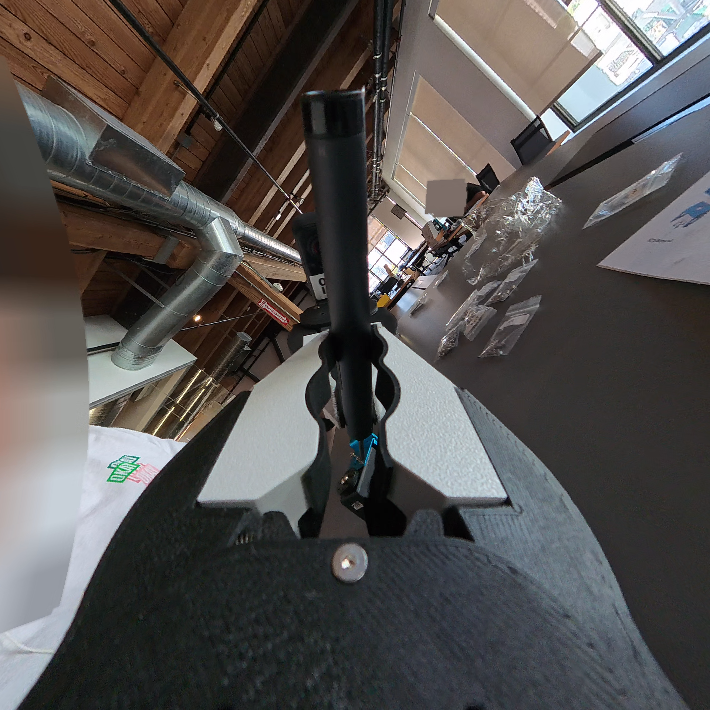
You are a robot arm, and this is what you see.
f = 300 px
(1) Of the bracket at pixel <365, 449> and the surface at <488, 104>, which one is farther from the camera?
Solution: surface at <488, 104>
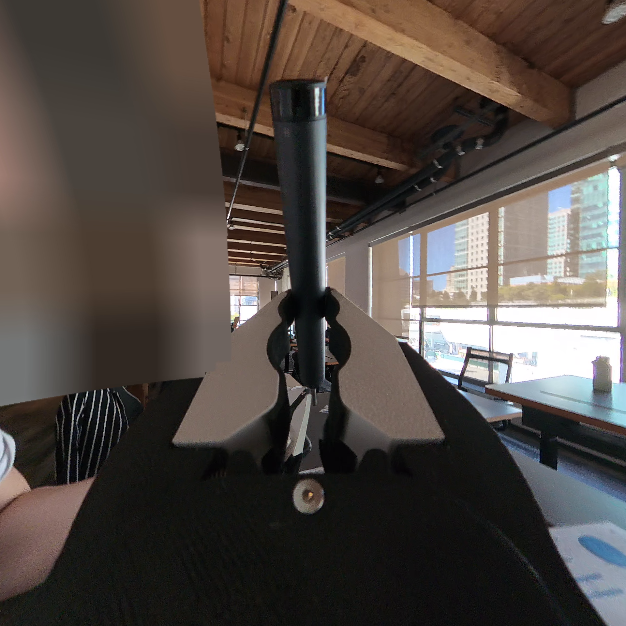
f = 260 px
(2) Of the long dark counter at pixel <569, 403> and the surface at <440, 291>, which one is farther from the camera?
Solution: surface at <440, 291>
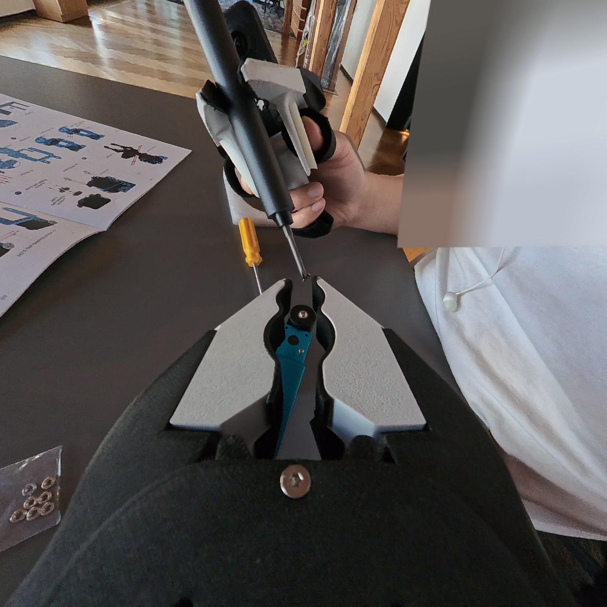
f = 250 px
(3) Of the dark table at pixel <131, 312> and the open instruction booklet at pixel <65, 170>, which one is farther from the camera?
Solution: open instruction booklet
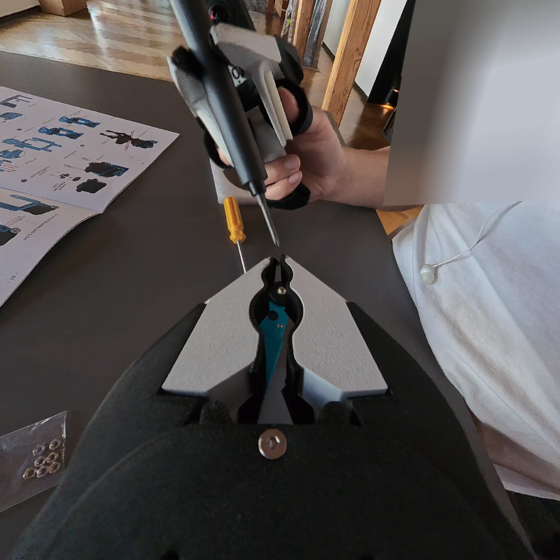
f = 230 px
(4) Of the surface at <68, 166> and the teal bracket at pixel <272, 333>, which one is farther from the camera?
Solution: surface at <68, 166>
